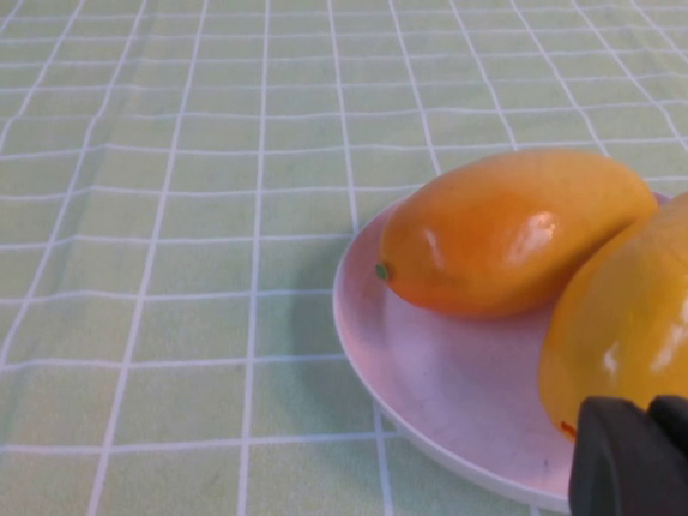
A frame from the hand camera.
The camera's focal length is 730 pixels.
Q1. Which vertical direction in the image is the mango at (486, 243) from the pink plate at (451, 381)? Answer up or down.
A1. Up.

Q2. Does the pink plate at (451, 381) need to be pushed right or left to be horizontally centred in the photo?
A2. Left.

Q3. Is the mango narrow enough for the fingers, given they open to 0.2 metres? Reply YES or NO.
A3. YES.

